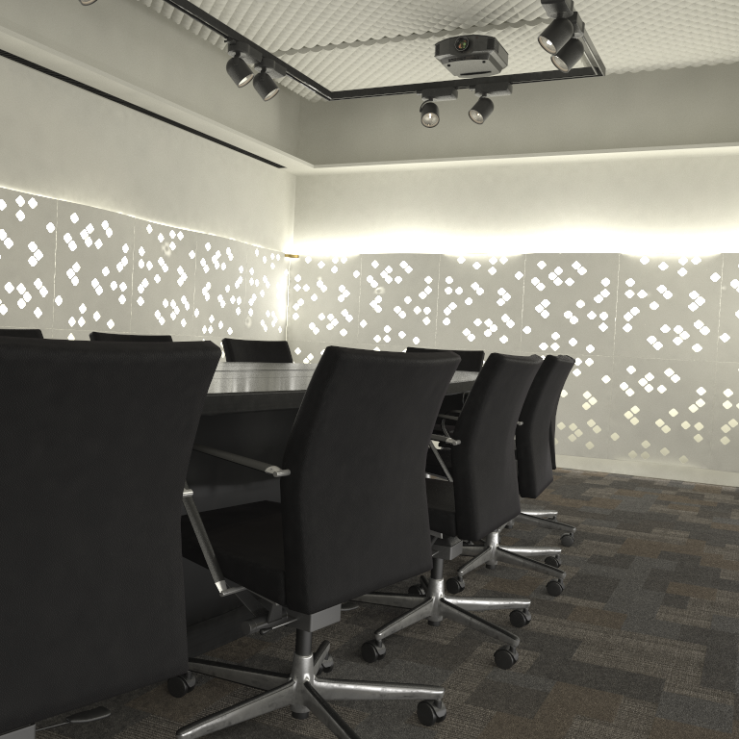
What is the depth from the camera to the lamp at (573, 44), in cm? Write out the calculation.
Opposite edges: (582, 19), (560, 70)
Real size across the view: about 21.7 cm
Size in pixels = sqrt((582 - 560)^2 + (70 - 19)^2) = 56 px
Focal length: about 850 px
Distance = focal length * real size / size in pixels = 850 * 21.7 / 56 = 329.4 cm
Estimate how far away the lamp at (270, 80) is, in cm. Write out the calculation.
Opposite edges: (277, 64), (262, 99)
Real size across the view: about 17.9 cm
Size in pixels = sqrt((277 - 262)^2 + (99 - 64)^2) = 38 px
Distance = focal length * real size / size in pixels = 850 * 17.9 / 38 = 400.4 cm
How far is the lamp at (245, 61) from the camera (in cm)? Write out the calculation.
Opposite edges: (239, 41), (239, 87)
Real size across the view: about 20.7 cm
Size in pixels = 87 - 41 = 46 px
Distance = focal length * real size / size in pixels = 850 * 20.7 / 46 = 382.5 cm
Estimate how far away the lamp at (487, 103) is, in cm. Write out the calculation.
Opposite edges: (510, 82), (473, 121)
Real size across the view: about 26.5 cm
Size in pixels = sqrt((510 - 473)^2 + (121 - 82)^2) = 54 px
Distance = focal length * real size / size in pixels = 850 * 26.5 / 54 = 417.1 cm
